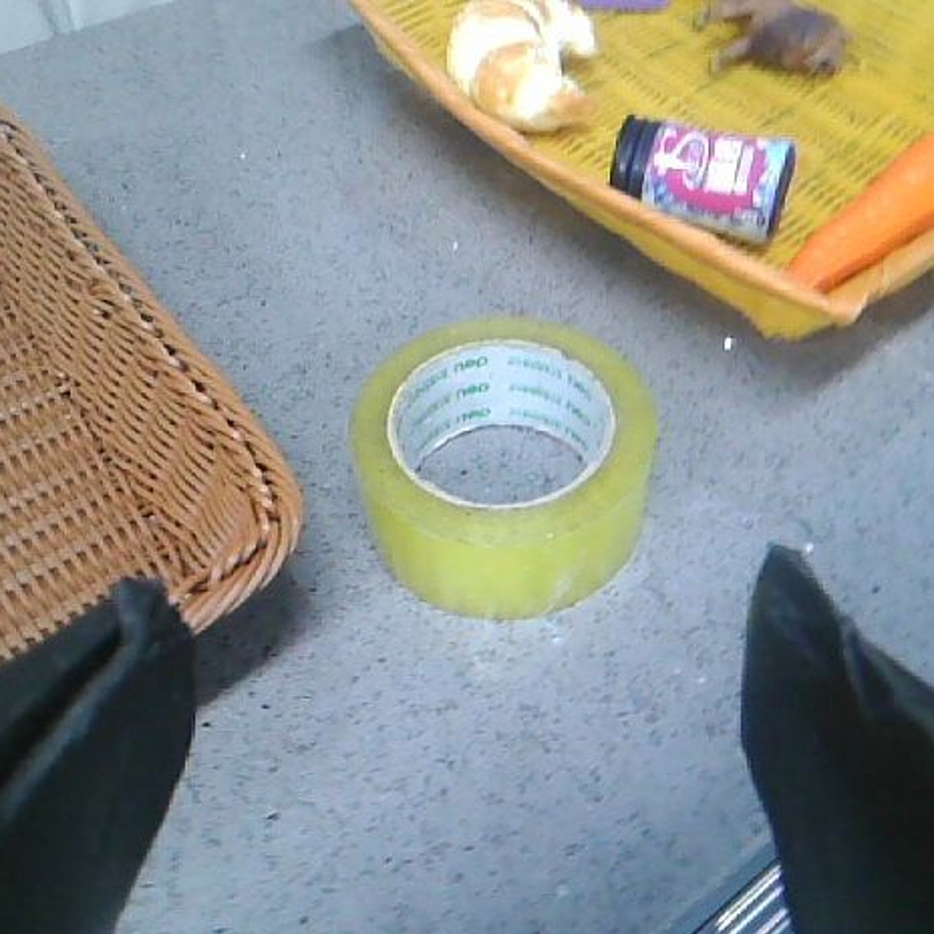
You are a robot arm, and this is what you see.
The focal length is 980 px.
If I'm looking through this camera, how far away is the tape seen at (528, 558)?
Looks like 32.6 cm.
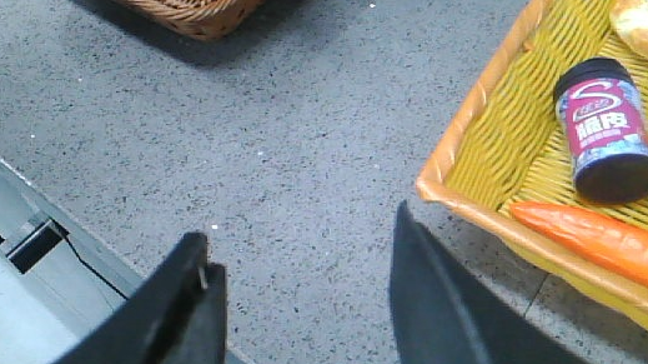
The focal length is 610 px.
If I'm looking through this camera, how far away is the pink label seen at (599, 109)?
Looks like 36.1 cm.
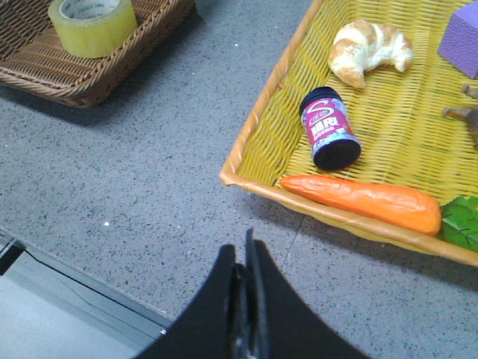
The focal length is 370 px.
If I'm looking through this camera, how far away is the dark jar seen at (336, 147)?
Looks like 35.2 cm.
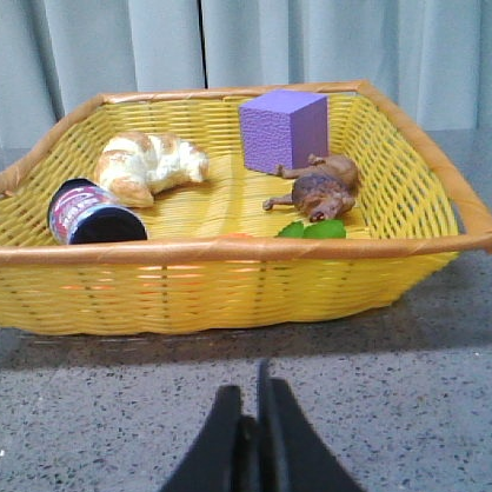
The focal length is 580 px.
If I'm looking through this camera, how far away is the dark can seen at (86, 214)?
Looks like 34.0 cm.
